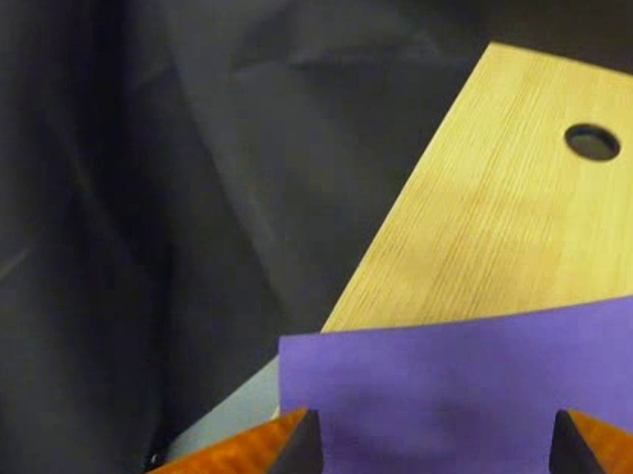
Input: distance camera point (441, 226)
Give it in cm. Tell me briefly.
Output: Point (441, 226) is at a depth of 38cm.
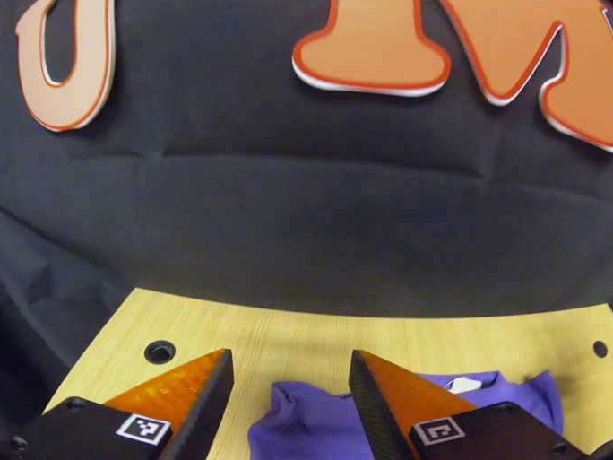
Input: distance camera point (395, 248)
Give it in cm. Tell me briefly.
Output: Point (395, 248) is at a depth of 34cm.
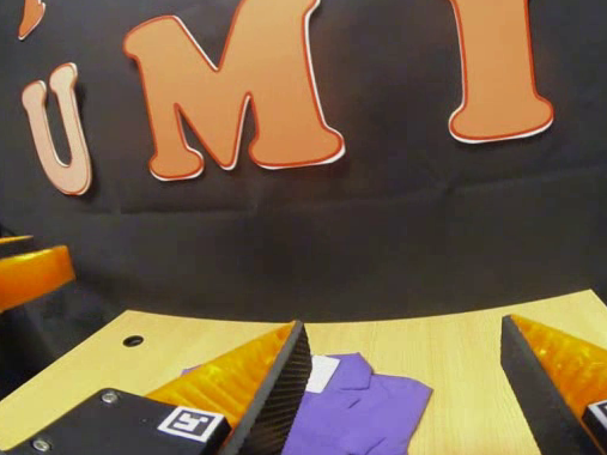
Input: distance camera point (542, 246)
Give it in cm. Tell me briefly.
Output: Point (542, 246) is at a depth of 57cm.
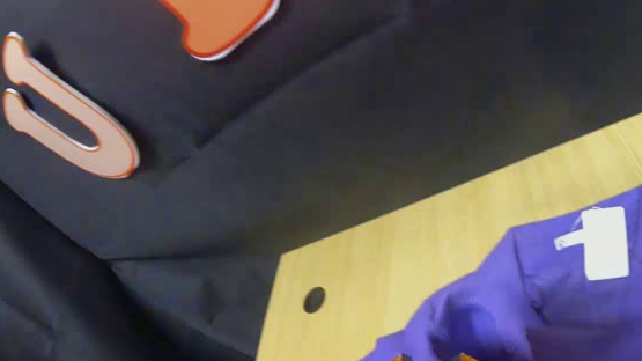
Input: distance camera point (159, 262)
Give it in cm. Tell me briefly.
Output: Point (159, 262) is at a depth of 80cm.
